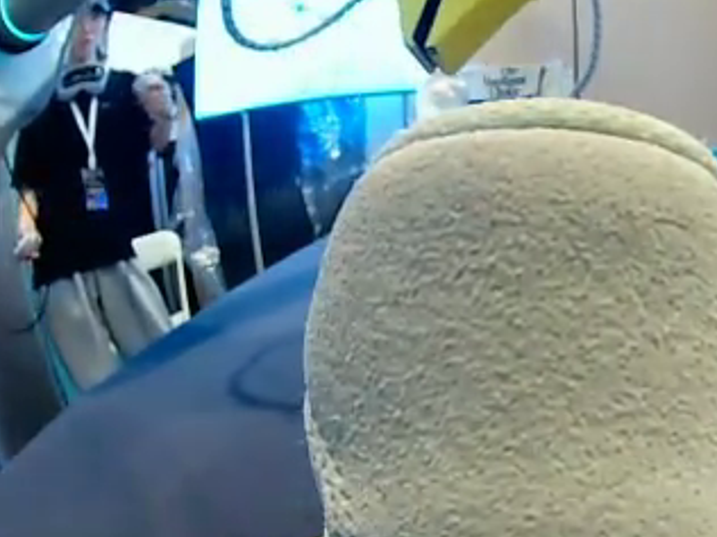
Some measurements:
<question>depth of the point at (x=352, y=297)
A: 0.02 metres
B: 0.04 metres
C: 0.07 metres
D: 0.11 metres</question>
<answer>C</answer>
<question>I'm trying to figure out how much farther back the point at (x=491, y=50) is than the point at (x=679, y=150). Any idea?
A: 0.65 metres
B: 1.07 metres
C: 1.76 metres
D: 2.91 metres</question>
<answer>C</answer>
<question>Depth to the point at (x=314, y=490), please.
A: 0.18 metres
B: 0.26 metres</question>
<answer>A</answer>
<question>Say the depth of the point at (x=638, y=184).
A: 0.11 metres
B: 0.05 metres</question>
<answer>B</answer>
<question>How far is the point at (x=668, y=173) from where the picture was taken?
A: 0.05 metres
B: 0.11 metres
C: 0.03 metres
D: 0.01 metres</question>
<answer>A</answer>
